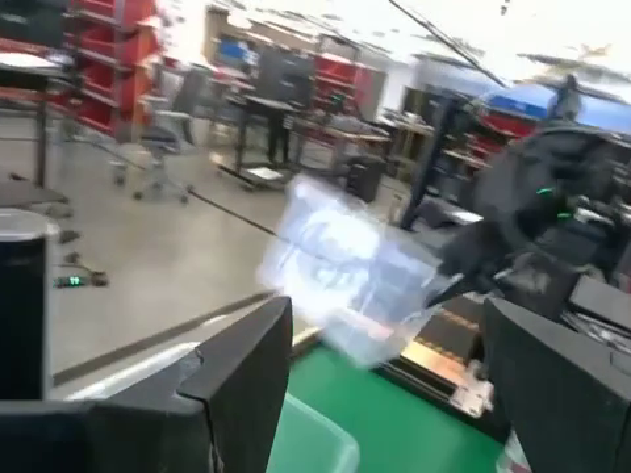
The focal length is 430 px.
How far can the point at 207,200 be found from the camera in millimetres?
4417

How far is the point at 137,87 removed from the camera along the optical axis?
159.91 inches

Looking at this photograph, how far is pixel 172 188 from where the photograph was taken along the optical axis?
4.410 m

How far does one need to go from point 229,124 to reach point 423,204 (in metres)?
4.874

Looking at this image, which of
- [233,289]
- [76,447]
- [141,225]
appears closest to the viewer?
[76,447]

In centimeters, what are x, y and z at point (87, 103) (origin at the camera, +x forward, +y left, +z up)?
(411.7, 210.6, 123.7)

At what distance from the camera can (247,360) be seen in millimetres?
72

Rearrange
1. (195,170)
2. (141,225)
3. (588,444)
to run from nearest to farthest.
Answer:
(588,444) < (141,225) < (195,170)

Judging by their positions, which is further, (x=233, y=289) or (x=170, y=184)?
(x=170, y=184)

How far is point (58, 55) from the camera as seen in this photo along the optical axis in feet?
9.369

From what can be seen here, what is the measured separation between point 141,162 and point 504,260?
15.376 feet

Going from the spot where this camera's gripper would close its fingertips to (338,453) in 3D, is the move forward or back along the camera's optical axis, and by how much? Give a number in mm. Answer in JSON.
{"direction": "forward", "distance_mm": 334}

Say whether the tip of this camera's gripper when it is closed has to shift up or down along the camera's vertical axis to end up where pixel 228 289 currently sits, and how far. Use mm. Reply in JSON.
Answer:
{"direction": "down", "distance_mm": 329}

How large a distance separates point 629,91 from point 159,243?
15.564 ft

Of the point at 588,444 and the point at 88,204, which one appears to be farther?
the point at 88,204

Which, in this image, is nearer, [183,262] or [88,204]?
[183,262]

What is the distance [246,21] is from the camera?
5357 millimetres

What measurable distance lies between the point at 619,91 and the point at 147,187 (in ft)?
16.093

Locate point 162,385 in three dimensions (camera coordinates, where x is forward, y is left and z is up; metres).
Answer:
(0.064, 0.022, -0.022)

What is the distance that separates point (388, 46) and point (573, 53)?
212.8 centimetres

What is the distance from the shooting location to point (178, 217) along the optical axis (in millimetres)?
3807

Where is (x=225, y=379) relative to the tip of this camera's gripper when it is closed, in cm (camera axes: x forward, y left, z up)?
(-4.3, 3.3, -0.1)

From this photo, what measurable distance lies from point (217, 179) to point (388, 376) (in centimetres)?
468.9

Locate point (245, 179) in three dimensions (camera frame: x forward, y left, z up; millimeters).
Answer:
(5230, 837, 687)

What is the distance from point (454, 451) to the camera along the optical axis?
66.4cm

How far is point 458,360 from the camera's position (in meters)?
0.908

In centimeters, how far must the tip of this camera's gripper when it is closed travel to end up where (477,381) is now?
83.6
